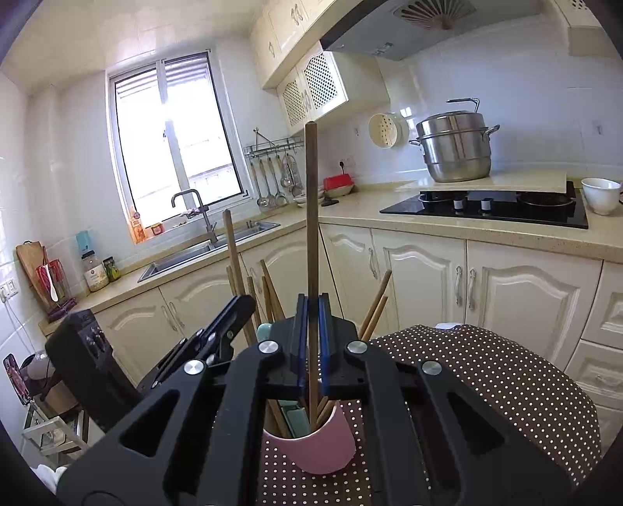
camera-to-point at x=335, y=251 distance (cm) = 121.3
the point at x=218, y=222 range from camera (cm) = 154.6
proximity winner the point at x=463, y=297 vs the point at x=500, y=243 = point at x=500, y=243
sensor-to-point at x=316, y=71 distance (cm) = 116.0
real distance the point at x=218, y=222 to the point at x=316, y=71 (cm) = 116.1
